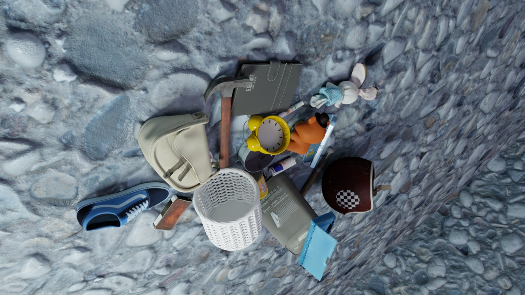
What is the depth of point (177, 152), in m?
0.886
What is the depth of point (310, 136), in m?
1.155
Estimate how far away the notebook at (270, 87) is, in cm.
103.5
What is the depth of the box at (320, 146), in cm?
133.7
